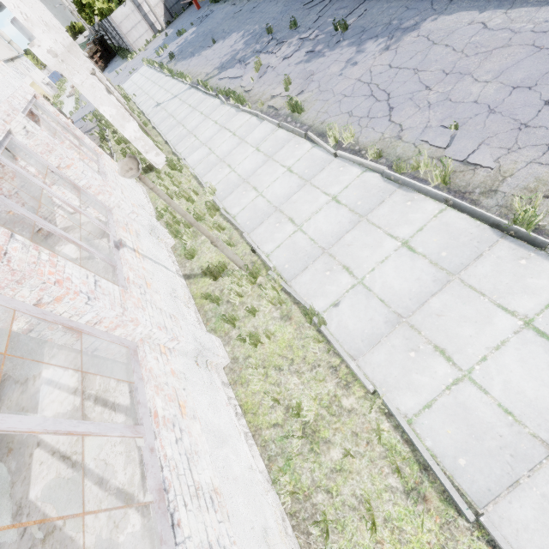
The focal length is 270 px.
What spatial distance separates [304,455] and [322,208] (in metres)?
4.65

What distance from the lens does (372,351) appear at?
4.18 m

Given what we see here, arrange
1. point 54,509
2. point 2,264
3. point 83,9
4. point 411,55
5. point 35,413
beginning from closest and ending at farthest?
point 2,264 < point 54,509 < point 35,413 < point 411,55 < point 83,9

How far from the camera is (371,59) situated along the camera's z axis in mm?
8227

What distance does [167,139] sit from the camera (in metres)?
12.7

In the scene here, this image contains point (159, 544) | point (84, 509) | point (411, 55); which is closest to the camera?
point (159, 544)

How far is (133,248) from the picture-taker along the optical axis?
5.88 metres

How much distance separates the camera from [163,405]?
3.25m

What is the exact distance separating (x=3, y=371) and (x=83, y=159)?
708 centimetres

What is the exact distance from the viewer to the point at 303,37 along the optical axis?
11297 mm

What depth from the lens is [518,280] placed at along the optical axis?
3758 millimetres

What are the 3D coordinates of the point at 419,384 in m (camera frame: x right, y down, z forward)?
(1.95, 1.48, 3.70)

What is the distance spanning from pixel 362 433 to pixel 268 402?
4.82 feet

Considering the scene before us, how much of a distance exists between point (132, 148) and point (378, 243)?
49.3 ft

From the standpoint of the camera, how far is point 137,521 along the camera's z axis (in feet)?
10.9

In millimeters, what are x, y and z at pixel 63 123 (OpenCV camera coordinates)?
(-6797, -4886, 8859)

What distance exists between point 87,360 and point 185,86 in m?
16.6

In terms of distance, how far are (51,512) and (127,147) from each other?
15.9m

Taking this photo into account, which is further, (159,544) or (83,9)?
(83,9)

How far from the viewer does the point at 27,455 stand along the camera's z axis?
4.83 metres

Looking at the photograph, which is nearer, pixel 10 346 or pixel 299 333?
pixel 299 333

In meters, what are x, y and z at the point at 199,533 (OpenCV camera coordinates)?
(-0.68, 2.33, 2.47)

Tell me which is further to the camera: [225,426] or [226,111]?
[226,111]
